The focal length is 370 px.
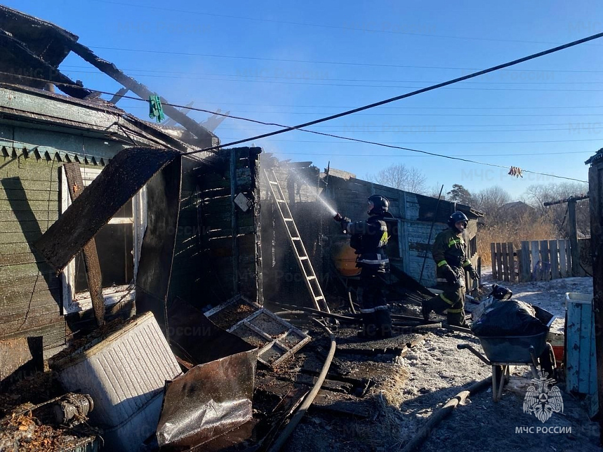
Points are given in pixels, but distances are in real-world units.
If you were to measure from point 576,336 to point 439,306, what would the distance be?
3.28m

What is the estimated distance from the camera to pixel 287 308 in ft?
27.7

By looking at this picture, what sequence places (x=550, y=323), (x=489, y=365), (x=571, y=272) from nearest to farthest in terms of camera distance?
1. (x=550, y=323)
2. (x=489, y=365)
3. (x=571, y=272)

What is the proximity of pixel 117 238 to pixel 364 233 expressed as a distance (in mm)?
4634

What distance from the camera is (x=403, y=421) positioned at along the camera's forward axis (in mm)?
3883

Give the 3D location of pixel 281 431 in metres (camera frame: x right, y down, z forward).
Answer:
(-0.20, 1.97, 3.57)

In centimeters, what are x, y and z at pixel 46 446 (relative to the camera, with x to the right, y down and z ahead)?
(-185, 160, 270)

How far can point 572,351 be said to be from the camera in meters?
3.99

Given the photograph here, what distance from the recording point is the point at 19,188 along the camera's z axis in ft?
13.6

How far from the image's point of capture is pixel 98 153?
16.4ft

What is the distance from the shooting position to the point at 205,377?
3.55 meters

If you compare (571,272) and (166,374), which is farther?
(571,272)

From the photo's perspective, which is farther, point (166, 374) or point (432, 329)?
point (432, 329)

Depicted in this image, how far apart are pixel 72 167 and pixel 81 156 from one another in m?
0.24

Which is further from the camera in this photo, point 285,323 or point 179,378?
point 285,323

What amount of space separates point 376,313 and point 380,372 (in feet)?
5.09

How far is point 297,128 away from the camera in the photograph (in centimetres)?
402

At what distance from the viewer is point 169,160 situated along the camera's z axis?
3707mm

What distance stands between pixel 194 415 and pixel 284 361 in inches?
84.3

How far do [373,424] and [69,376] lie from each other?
116 inches

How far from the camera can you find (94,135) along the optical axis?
192 inches

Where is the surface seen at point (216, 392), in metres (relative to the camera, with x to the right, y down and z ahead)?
(-0.84, 1.65, 3.68)

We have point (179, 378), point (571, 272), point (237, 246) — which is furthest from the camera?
point (571, 272)
